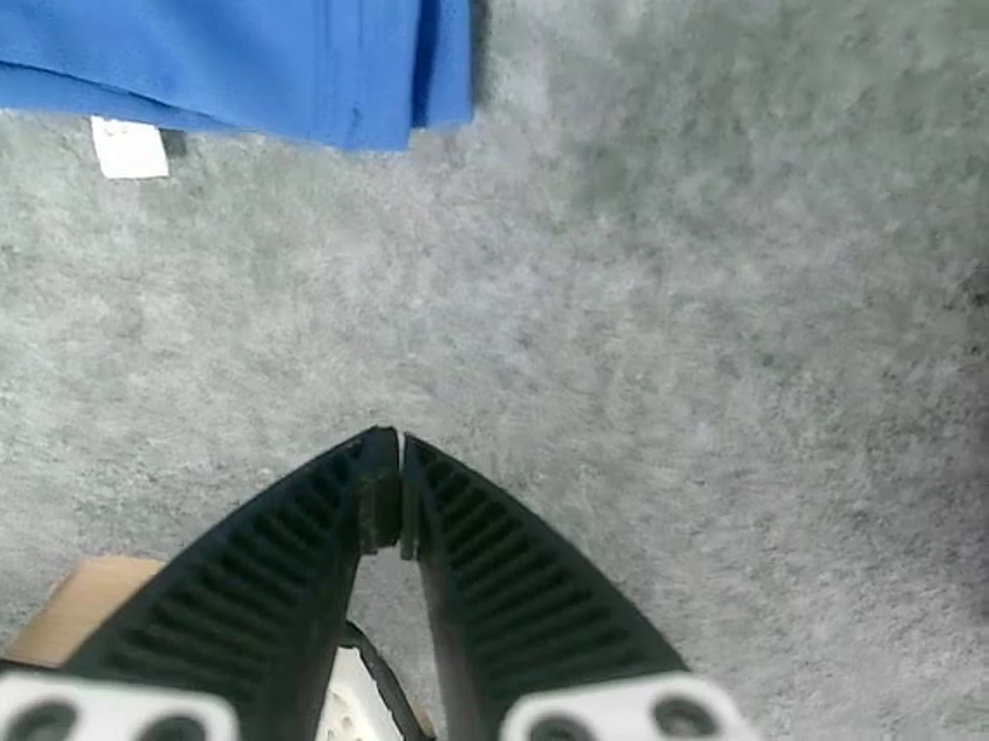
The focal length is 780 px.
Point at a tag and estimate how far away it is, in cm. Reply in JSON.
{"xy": [129, 148], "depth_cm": 17.6}
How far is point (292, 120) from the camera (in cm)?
16.1
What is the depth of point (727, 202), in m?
0.166
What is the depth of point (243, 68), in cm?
15.6
